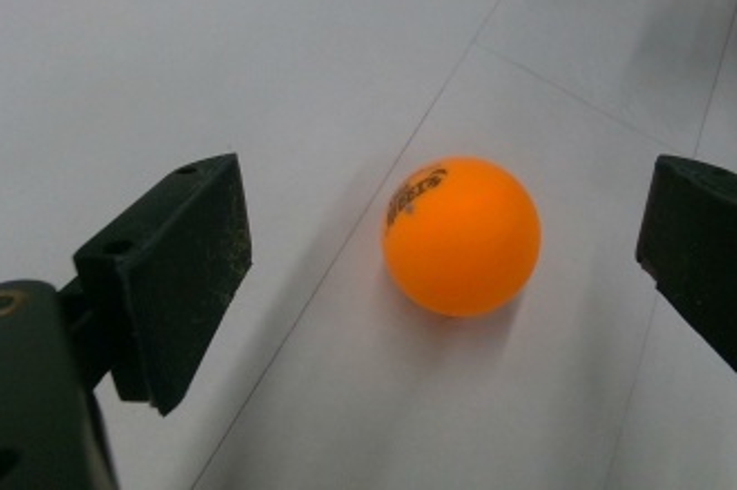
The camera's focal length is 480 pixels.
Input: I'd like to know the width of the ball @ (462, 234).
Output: Close to 1.5 in.
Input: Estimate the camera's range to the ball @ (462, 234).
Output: Maybe 4.2 in.
